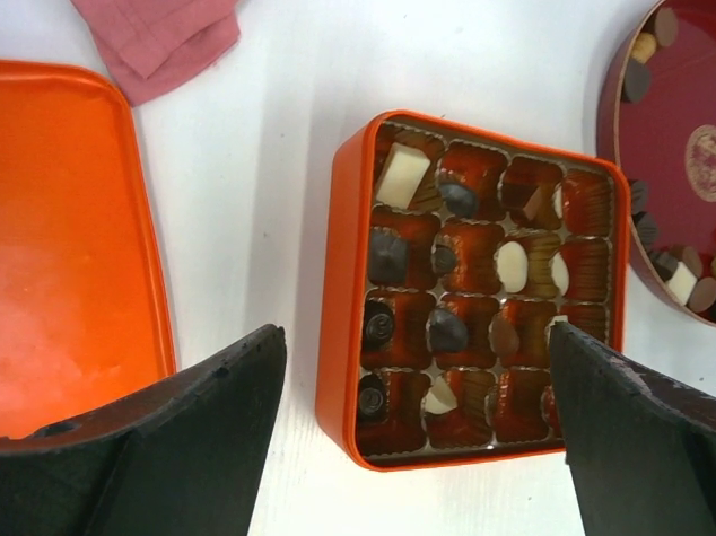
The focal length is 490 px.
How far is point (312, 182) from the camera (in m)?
0.283
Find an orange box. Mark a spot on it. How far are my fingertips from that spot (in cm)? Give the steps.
Where the fingertips would meet: pixel (416, 333), depth ~ 14.9 cm
Orange box: pixel (512, 192), depth ~ 30.4 cm
Ahead = object depth - fingertip depth = 30.4 - 14.9 = 15.5 cm
Right of the fingertips ~ 5.8 cm
Down from the fingertips ~ -6.9 cm
Distance = sqrt(ahead**2 + right**2 + down**2) = sqrt(15.5**2 + 5.8**2 + (-6.9)**2) = 17.9 cm
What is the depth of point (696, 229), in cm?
43.2
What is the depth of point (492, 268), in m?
0.302
